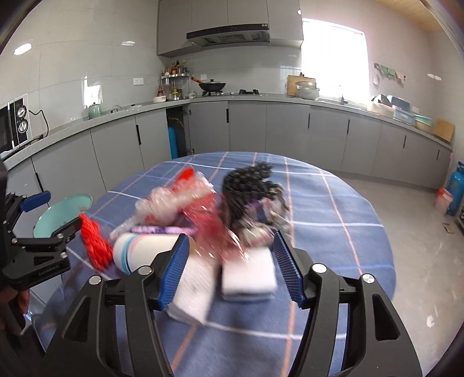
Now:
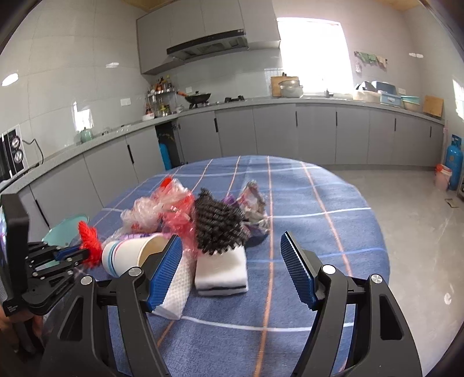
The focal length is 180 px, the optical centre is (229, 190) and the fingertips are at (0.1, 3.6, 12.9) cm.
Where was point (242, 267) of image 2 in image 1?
[268, 273]
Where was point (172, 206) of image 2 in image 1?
[194, 201]
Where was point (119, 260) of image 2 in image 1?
[135, 257]
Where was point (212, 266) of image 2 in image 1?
[239, 271]
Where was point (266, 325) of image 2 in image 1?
[291, 333]
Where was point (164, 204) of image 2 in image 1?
[185, 198]
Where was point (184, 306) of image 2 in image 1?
[208, 311]
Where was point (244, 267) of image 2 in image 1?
[271, 274]
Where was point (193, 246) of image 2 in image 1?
[218, 246]
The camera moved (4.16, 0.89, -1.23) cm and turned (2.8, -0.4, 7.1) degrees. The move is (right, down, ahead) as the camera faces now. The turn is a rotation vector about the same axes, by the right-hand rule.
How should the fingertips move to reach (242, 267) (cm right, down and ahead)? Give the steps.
Same point in image 1: (268, 273)
Lens distortion: too large to triangulate
Estimated depth ≈ 17.1 cm
Right of the camera ≈ 1.3 cm
Down from the camera ≈ 7.9 cm
Offset = (right, down, depth) − fingertips = (1.3, 7.9, 17.1) − (0.1, 3.6, 12.9) = (1.2, 4.3, 4.2) cm
Between the fingers? no
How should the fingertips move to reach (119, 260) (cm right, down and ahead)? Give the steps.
Same point in image 1: (135, 257)
Lens distortion: too large to triangulate
Estimated depth ≈ 16.3 cm
Right of the camera ≈ -12.4 cm
Down from the camera ≈ 7.9 cm
Offset = (right, down, depth) − fingertips = (-12.4, 7.9, 16.3) − (0.1, 3.6, 12.9) = (-12.5, 4.3, 3.4) cm
Between the fingers? no
